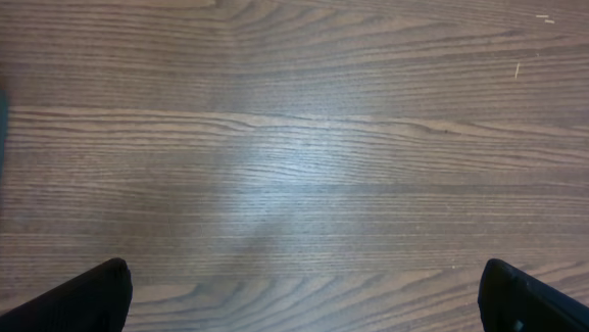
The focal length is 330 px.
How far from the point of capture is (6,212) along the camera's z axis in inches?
11.36

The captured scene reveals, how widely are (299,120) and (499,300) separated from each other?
277mm

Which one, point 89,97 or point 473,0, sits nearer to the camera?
point 89,97

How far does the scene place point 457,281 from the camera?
35.5 centimetres

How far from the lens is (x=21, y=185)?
0.29 meters

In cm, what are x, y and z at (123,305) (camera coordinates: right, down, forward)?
(-4.7, 3.8, 9.2)

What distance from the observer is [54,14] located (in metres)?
0.31

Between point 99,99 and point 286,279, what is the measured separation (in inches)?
9.68

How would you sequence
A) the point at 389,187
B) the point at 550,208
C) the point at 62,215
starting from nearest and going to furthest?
1. the point at 62,215
2. the point at 389,187
3. the point at 550,208

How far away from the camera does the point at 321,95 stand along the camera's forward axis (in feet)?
1.14

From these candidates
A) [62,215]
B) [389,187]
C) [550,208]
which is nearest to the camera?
[62,215]

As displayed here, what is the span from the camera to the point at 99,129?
0.31m

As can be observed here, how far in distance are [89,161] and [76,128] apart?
34 millimetres

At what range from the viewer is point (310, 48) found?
352 millimetres

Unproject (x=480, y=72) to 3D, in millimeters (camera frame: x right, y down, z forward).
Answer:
(222, -112, 387)

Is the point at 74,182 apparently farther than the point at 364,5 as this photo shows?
No

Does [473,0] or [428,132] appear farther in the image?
[473,0]

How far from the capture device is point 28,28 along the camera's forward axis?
1.002 ft

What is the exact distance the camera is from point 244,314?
0.31 m

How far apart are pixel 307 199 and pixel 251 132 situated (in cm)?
8.8

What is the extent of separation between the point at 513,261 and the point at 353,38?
309mm

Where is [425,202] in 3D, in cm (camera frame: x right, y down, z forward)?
(14.2, 4.0, 35.8)

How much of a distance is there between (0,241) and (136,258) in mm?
111
